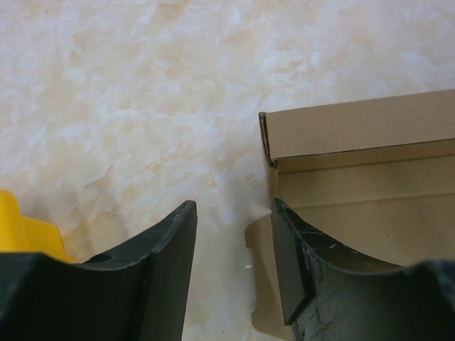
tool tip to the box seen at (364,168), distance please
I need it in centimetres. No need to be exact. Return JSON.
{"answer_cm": 10}
